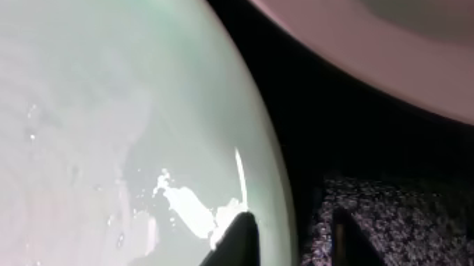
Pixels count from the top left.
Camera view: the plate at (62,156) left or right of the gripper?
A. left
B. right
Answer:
A
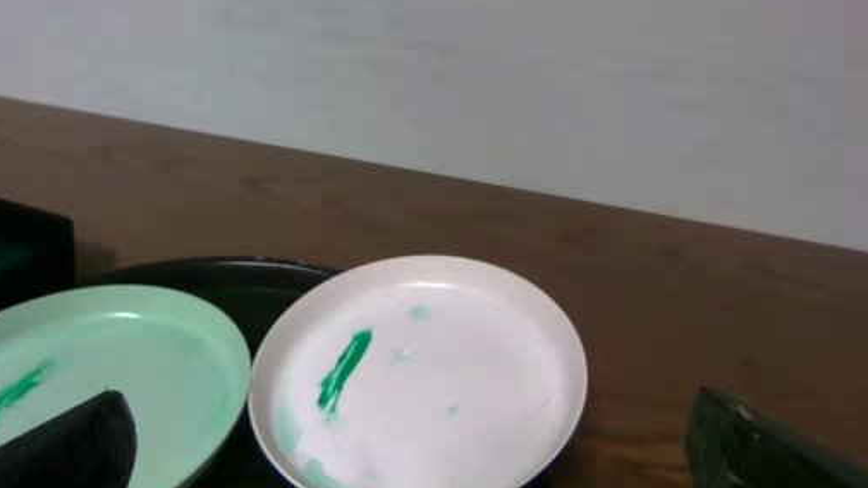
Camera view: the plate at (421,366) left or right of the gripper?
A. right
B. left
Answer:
A
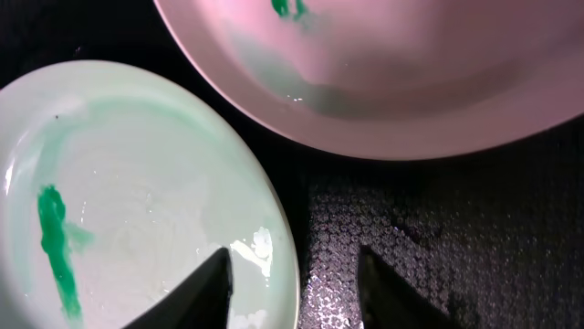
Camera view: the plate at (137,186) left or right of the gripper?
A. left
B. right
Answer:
A
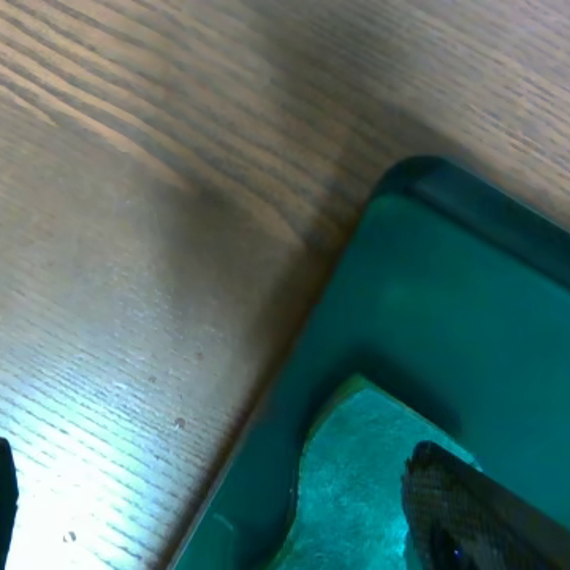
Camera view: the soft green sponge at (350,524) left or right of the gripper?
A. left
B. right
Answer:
B
